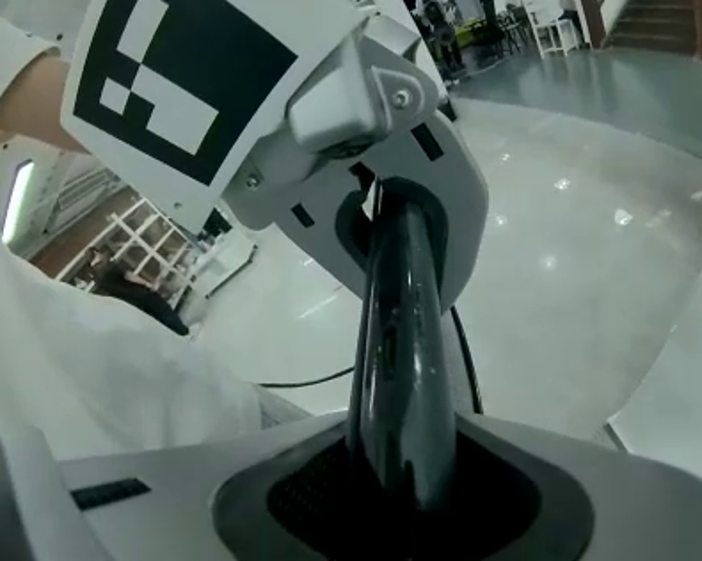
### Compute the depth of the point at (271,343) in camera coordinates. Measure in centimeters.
205.0 cm.

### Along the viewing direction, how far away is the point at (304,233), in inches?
5.8 in.

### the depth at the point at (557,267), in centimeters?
98.3 cm.

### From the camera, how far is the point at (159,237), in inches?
190.0 in.

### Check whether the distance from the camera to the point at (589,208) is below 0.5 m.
No.

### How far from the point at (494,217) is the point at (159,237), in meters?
5.735 m.

